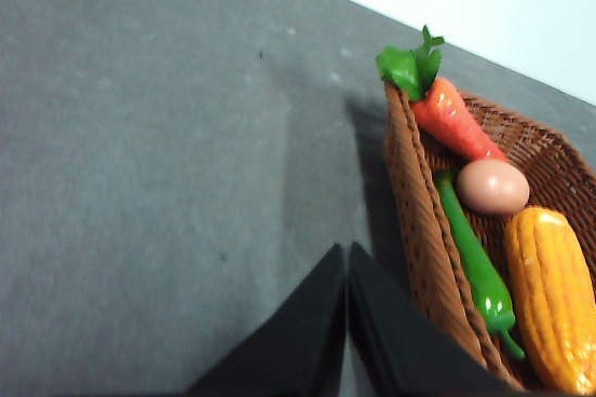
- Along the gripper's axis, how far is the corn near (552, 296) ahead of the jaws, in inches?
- 4.8 inches
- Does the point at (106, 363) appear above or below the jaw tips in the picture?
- below
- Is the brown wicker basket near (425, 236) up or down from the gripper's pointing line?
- down
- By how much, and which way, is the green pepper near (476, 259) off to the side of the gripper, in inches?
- right by 2.9 inches
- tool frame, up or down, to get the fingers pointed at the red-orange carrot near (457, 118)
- down
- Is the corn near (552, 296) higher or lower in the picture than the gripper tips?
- lower
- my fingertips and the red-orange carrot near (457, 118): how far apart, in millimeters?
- 286 millimeters
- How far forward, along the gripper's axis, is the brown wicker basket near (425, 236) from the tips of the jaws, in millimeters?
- 117 millimeters
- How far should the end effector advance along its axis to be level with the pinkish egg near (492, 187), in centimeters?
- 22.7 centimeters
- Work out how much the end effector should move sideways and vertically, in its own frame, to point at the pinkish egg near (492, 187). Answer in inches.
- right by 4.3 inches, then down by 3.6 inches
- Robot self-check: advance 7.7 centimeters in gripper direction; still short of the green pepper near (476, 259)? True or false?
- true
